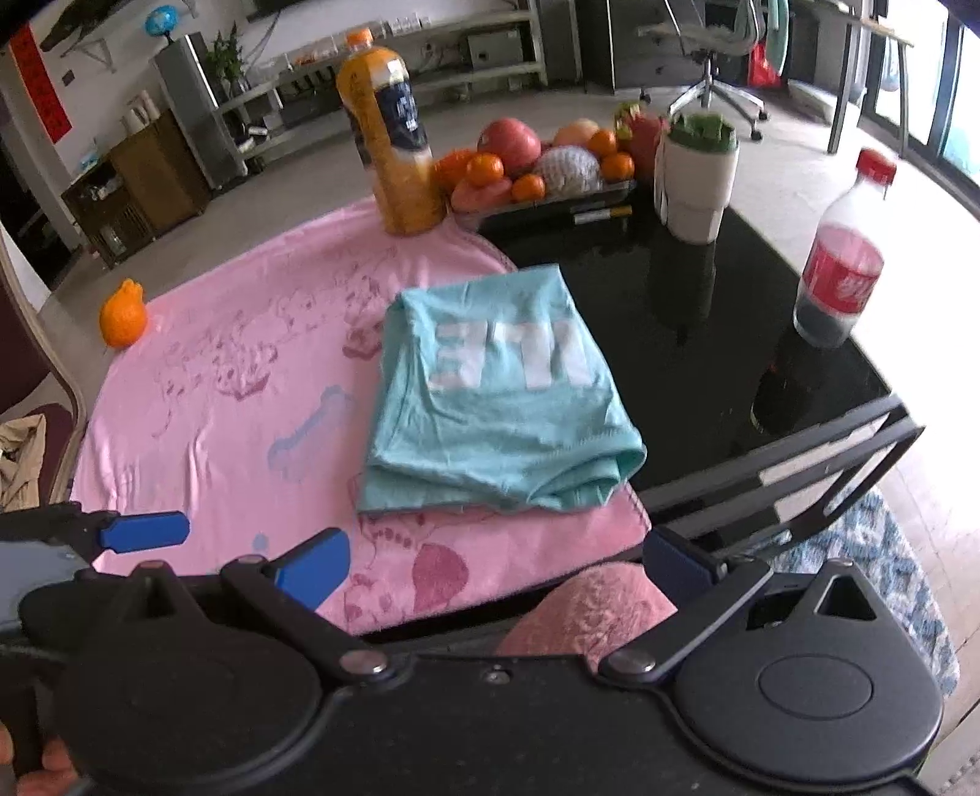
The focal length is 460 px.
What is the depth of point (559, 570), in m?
0.319
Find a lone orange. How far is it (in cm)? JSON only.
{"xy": [123, 316], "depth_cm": 56.8}
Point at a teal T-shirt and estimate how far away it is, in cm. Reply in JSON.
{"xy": [497, 392], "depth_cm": 39.8}
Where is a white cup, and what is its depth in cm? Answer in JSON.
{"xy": [699, 178], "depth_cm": 42.4}
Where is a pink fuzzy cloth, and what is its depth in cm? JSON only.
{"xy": [588, 613], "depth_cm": 24.9}
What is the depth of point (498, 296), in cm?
47.1
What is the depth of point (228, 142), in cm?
170.4
